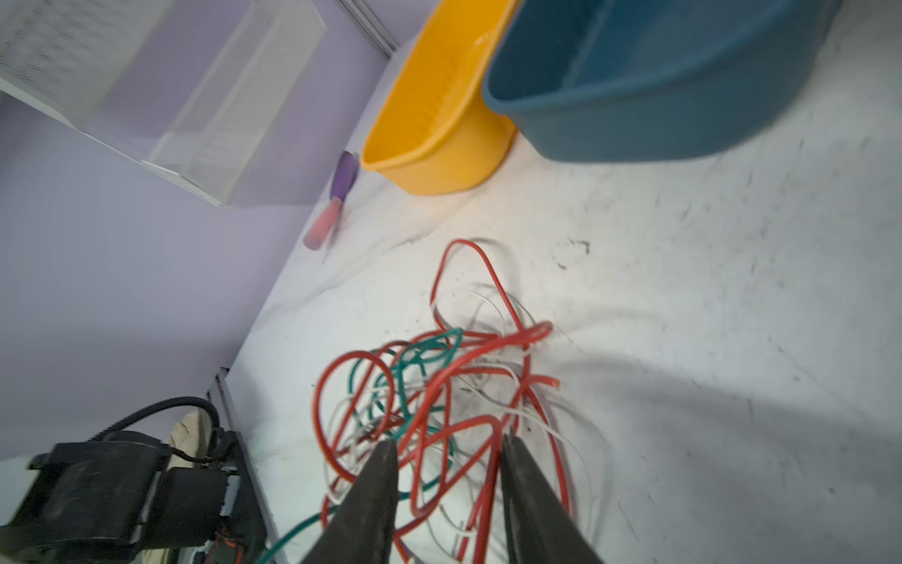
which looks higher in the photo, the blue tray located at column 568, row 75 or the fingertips the blue tray located at column 568, row 75
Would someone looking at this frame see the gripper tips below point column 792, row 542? no
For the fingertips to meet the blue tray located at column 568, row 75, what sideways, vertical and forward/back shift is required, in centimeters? right 10.1 cm, up 10.5 cm and forward 22.6 cm
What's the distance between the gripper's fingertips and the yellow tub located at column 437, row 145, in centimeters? 19.4 cm
